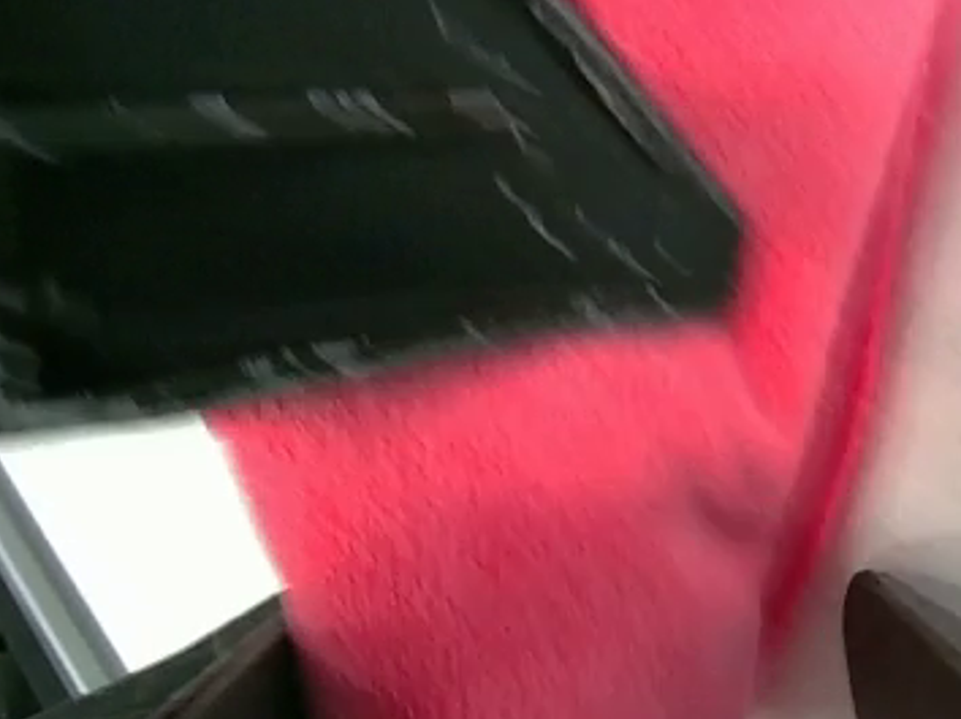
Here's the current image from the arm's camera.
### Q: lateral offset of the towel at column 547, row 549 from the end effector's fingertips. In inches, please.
Best guess: 0.2 inches left.

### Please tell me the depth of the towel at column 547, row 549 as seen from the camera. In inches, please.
Around 4.5 inches.

